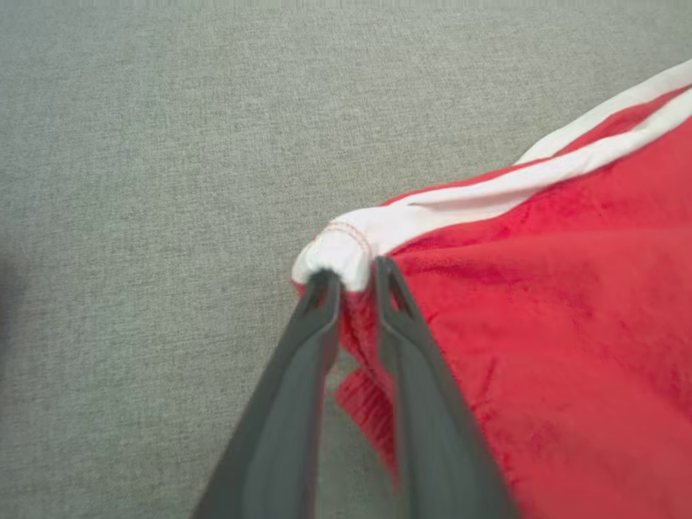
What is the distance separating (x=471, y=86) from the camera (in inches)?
7.60

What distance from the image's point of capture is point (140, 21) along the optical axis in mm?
202

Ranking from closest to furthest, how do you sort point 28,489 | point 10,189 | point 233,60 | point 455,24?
point 28,489 < point 10,189 < point 233,60 < point 455,24

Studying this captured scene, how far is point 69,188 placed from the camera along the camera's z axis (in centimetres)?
16.0

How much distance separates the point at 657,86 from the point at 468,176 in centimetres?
14.4

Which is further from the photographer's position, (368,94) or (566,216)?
(368,94)

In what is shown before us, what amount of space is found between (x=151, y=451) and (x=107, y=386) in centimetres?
3.1

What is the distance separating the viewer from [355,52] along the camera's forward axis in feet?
0.649

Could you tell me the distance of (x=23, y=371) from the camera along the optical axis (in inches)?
5.31

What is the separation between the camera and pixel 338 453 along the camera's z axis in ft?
0.442

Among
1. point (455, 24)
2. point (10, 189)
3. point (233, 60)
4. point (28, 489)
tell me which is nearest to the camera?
point (28, 489)

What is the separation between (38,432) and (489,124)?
0.244 meters

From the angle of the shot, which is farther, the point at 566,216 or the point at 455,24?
the point at 455,24

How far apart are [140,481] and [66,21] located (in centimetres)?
25.7

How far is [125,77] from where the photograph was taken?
183mm

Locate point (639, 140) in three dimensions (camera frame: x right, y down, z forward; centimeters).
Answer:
(14.6, -5.9, 16.8)

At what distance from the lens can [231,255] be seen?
0.504 feet

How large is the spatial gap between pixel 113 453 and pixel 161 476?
2.0 centimetres

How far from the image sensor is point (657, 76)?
8.02 inches

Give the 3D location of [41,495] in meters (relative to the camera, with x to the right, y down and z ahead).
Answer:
(-0.112, 0.087, 0.124)

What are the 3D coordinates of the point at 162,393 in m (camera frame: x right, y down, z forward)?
(-0.071, 0.052, 0.136)

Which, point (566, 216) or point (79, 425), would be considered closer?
point (79, 425)

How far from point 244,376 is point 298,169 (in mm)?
96
